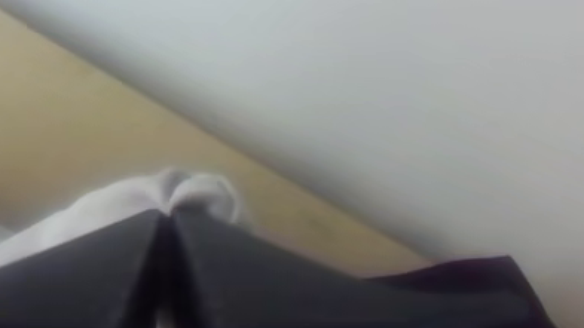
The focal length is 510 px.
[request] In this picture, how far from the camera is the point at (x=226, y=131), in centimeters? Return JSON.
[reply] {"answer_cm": 75.0}
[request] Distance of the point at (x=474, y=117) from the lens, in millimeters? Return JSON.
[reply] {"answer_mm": 645}
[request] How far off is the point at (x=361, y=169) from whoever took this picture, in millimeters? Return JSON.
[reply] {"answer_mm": 725}
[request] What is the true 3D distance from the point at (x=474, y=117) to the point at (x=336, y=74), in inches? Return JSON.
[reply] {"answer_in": 7.7}
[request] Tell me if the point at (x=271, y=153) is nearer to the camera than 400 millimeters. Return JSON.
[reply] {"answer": false}
